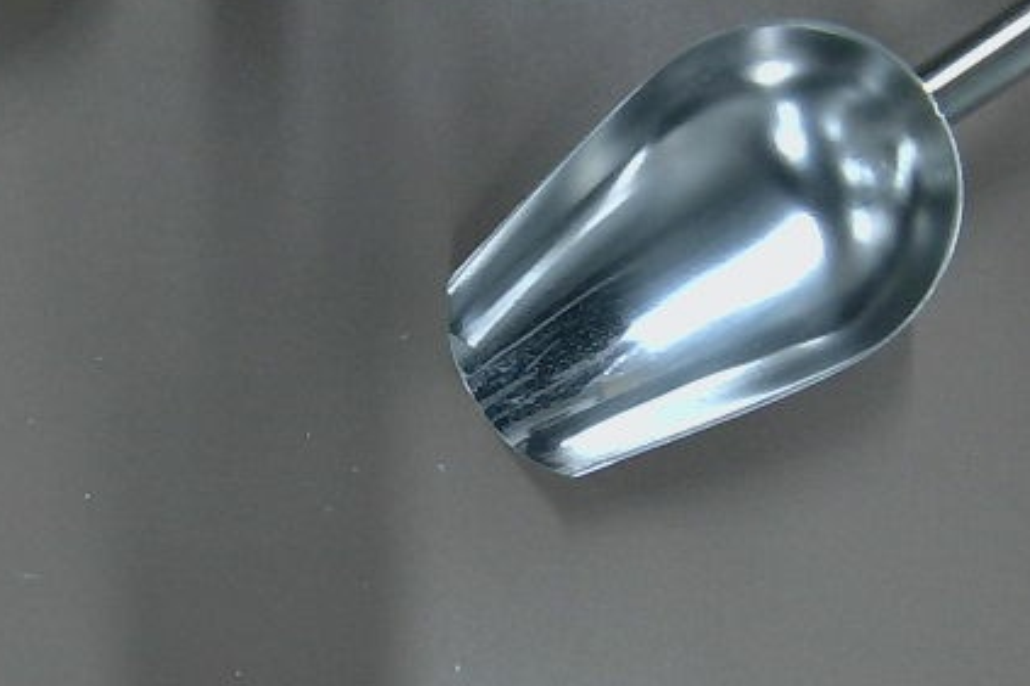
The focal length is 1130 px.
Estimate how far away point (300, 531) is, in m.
0.355
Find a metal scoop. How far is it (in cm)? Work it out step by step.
Position in the image: (717, 242)
Edges: (790, 23), (912, 318)
Apparent span = √((912 − 790)² + (318 − 23)²) = 319 px
Actual span ≈ 8.6 cm
Distance = focal length × actual span / apparent span = 1130 × 8.6 / 319 = 30.5 cm
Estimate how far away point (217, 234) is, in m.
0.355
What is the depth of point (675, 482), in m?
0.343
